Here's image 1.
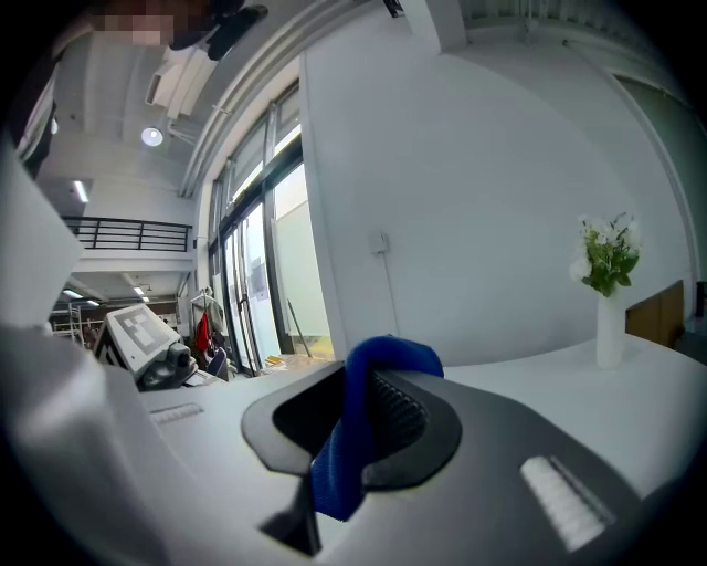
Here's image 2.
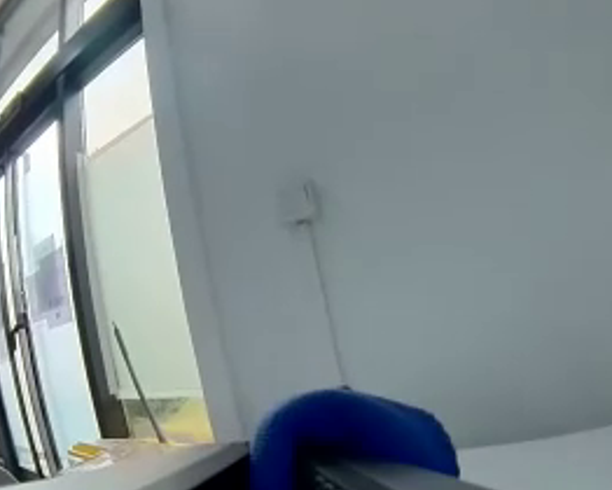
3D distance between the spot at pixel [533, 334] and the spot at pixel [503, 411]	15 centimeters
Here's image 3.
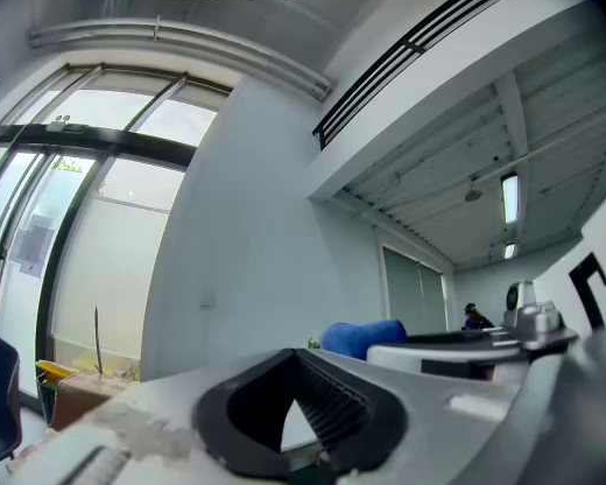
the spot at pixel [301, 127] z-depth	220 centimeters
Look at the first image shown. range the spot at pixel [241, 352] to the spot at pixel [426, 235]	304 centimeters
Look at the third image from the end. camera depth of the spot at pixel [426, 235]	63 centimeters
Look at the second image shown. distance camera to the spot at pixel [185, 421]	129 centimeters
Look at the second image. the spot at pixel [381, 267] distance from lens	70 centimeters
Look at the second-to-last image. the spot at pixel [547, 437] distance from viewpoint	54 centimeters
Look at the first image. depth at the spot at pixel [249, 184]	180 centimeters
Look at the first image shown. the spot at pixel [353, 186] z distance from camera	79 centimeters
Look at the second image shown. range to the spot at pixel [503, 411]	58 centimeters
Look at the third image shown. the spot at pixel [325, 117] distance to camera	210 centimeters
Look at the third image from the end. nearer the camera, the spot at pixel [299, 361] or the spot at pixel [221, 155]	the spot at pixel [299, 361]
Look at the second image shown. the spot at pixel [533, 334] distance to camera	57 centimeters
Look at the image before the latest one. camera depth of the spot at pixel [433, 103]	67 centimeters
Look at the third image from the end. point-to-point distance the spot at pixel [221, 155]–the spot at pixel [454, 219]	450 centimeters
